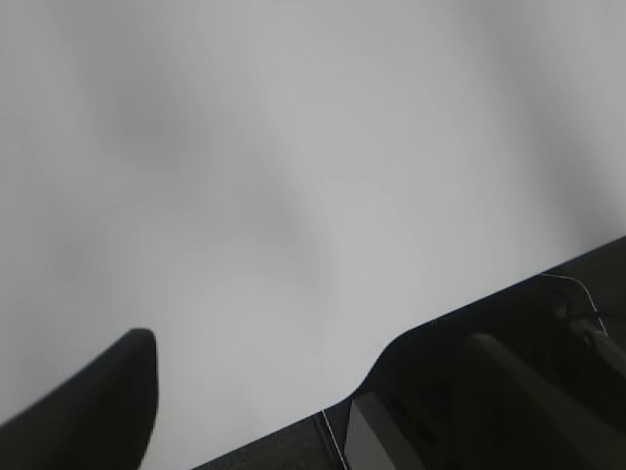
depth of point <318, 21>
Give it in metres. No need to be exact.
about 0.34 metres
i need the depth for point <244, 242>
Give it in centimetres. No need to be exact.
about 33 centimetres
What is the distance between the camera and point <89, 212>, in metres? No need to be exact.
about 0.34 metres
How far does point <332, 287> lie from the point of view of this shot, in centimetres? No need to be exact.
about 33 centimetres
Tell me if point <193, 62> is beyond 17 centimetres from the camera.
yep
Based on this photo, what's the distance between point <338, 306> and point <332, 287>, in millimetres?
about 12 millimetres
